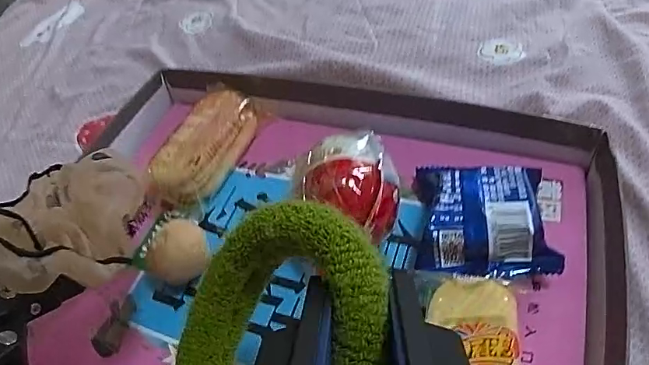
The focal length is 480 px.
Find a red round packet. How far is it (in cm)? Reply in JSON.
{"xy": [349, 186], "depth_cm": 20.8}
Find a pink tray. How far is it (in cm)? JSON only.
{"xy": [598, 246], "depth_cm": 22.2}
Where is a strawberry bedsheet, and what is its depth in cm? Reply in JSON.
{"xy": [447, 11], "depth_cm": 39.9}
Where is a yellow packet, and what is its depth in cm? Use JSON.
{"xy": [474, 328], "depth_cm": 18.0}
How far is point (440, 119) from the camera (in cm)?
28.5
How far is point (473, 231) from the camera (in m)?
0.216
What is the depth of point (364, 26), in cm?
38.8
